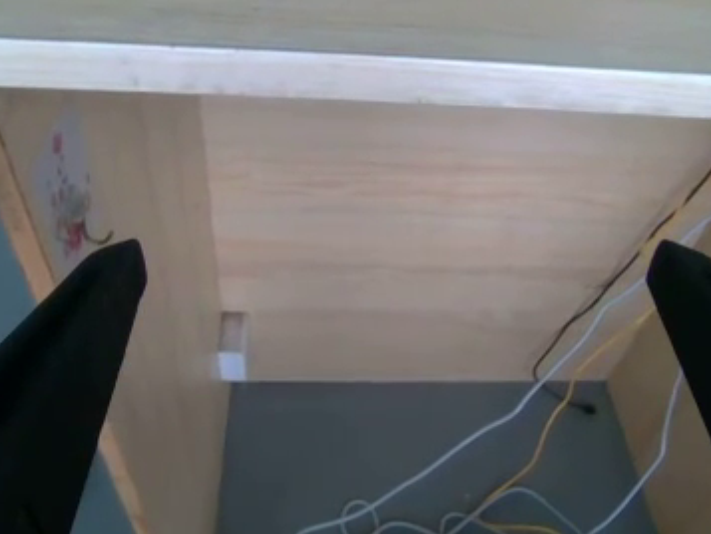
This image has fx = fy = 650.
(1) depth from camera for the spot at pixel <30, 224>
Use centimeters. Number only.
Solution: 31.5
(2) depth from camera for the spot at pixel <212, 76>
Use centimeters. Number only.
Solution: 24.5
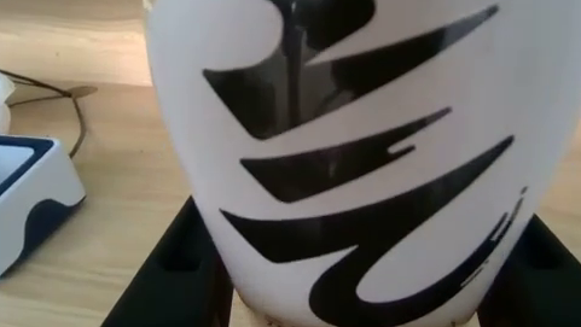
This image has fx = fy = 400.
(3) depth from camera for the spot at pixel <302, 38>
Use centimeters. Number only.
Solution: 4.9
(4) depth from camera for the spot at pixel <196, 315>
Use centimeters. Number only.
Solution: 7.1
